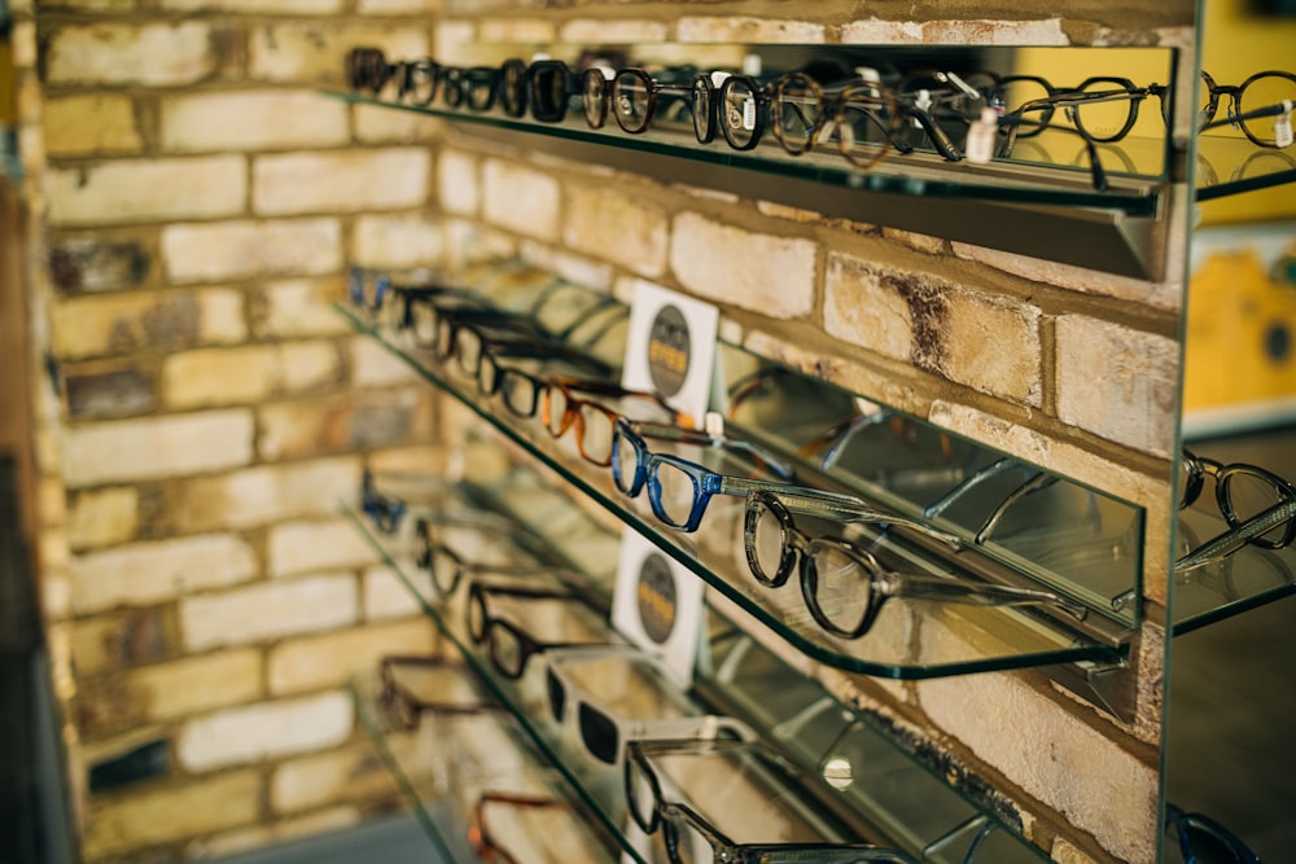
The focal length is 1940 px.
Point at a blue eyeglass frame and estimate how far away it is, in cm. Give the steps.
Position in the image: (697, 472)
Endpoints: (612, 459), (863, 503)
Size in pixels = √((863 − 612)² + (503 − 459)²) = 255 px
Physical size ≈ 14.1 cm
Depth = focal length × physical size / size in pixels = 1940 × 14.1 / 255 = 107.3 cm
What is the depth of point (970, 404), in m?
1.037
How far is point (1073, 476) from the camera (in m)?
0.969
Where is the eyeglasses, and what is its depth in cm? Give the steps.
Position in the image: (857, 574)
Endpoints: (743, 545), (1082, 618)
Size in pixels = √((1082 − 743)² + (618 − 545)²) = 347 px
Physical size ≈ 16.8 cm
Depth = focal length × physical size / size in pixels = 1940 × 16.8 / 347 = 93.9 cm
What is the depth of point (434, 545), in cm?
152.9
